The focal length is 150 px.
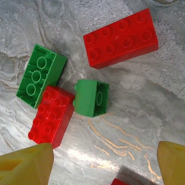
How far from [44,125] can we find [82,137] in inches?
1.67

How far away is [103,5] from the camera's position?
15.8 centimetres

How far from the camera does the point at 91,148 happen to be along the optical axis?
16.1 cm

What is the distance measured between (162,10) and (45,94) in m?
0.140

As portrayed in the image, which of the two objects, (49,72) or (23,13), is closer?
(49,72)

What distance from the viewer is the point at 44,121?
0.164m

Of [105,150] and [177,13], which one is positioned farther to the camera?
[105,150]

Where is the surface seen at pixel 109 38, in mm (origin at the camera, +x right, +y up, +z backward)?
(15, 49, -134)

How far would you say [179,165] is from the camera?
0.065 meters

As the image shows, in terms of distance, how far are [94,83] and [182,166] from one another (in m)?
0.084

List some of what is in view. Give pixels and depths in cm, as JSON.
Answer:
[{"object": "small green brick", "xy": [91, 98], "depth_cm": 12.8}, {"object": "tabletop", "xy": [172, 96], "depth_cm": 12.8}, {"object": "adjacent red brick", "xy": [52, 115], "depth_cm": 15.8}]

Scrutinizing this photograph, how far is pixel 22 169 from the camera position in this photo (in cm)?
6.4

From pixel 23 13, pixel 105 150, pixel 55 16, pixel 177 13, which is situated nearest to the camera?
pixel 177 13

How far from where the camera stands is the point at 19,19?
0.211 m

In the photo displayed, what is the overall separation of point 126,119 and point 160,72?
54 millimetres

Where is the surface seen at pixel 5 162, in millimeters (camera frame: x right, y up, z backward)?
(-41, -33, -74)

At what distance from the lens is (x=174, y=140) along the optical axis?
0.126m

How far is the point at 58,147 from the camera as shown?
0.179 meters
